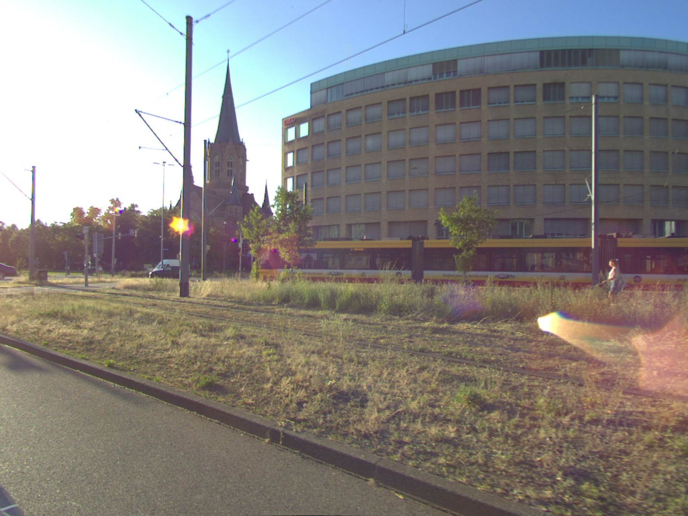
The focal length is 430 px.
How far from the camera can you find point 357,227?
53.5 m

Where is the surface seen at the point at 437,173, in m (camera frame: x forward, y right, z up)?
(49.17, 10.53, 9.26)

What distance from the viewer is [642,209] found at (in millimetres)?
47105

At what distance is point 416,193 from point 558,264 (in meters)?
24.4

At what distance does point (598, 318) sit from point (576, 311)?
642 millimetres

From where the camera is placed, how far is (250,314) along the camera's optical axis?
38.6 ft

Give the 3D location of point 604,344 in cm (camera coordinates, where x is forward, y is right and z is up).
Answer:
(782, 452, -146)

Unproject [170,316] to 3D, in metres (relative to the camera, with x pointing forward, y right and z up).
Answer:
(10.91, -4.52, -1.48)

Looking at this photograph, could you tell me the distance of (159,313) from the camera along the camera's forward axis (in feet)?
37.3

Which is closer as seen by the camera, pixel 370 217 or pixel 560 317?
pixel 560 317

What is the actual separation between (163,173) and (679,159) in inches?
2333

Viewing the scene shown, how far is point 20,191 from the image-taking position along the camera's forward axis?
25.3 m

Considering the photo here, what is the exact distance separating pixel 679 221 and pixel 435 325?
171 feet

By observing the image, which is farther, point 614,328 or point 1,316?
point 1,316

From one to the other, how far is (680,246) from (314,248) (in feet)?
71.2

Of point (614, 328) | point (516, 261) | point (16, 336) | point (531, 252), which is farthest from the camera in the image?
point (516, 261)

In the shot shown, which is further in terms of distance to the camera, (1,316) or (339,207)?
(339,207)

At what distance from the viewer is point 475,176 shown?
157 feet

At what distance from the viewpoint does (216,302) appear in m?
15.2

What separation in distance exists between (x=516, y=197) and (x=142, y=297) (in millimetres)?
41182

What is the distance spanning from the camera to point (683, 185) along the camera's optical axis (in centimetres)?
4814

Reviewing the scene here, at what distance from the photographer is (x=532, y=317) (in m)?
9.54

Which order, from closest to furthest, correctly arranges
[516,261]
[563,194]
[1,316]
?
[1,316] → [516,261] → [563,194]
